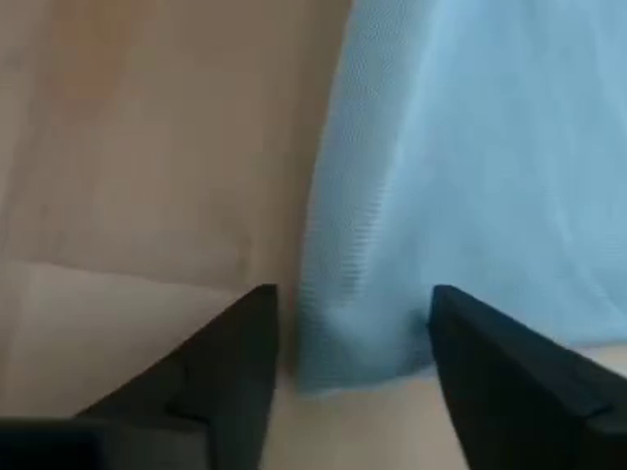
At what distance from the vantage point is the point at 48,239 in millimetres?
89

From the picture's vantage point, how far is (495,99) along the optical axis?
152 mm

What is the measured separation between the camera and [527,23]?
0.541ft

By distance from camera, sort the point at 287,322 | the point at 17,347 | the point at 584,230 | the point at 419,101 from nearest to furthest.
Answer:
the point at 17,347 → the point at 287,322 → the point at 419,101 → the point at 584,230

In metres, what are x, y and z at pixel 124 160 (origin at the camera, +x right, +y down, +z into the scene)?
(-0.035, -0.014, 0.097)

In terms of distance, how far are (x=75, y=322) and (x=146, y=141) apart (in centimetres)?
3.5

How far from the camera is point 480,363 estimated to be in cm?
8.3

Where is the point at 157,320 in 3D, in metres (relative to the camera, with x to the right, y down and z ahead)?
(-0.028, 0.015, 0.095)

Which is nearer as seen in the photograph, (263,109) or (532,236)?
(263,109)

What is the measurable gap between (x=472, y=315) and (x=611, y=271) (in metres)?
0.091

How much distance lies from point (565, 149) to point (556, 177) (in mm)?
11

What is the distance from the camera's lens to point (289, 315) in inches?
4.15

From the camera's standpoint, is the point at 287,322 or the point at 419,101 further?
the point at 419,101

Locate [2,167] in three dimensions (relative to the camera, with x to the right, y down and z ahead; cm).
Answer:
(-5.2, -1.1, 8.8)

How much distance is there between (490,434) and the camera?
0.082 metres

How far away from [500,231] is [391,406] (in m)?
0.057

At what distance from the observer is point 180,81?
10.6 cm

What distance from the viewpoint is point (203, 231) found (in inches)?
4.00

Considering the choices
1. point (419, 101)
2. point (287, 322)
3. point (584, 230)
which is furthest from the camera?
point (584, 230)

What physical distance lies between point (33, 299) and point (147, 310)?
0.018 m

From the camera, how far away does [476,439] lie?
87 mm

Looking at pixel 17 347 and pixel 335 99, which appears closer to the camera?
pixel 17 347

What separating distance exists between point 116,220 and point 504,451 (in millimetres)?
73
